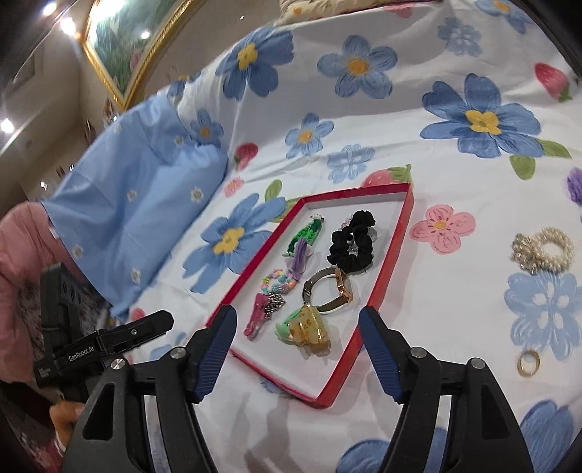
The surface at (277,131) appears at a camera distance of 56.9 centimetres.
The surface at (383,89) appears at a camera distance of 36.7 centimetres.
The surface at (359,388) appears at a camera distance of 15.5 centimetres.
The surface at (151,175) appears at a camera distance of 68.7 centimetres.
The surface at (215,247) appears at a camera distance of 48.5 centimetres.
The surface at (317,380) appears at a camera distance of 18.0 centimetres.
